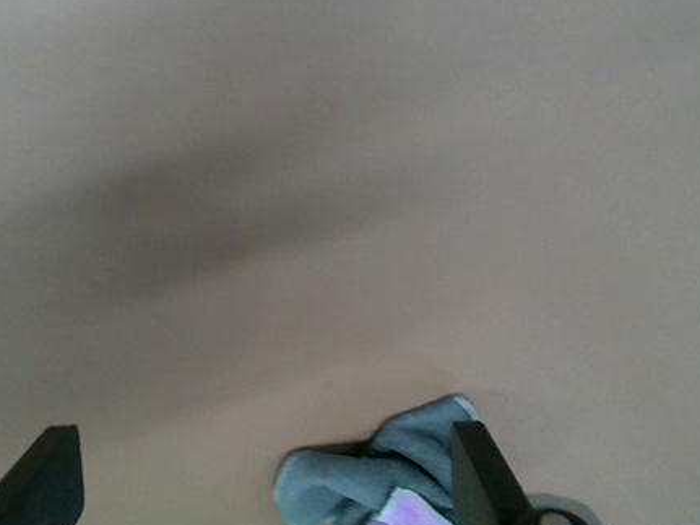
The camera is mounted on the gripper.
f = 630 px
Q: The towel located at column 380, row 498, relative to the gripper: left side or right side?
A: right
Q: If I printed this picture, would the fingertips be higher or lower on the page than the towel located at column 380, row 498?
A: higher
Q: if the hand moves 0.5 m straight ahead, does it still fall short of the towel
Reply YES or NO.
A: NO
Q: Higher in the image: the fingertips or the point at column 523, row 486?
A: the fingertips
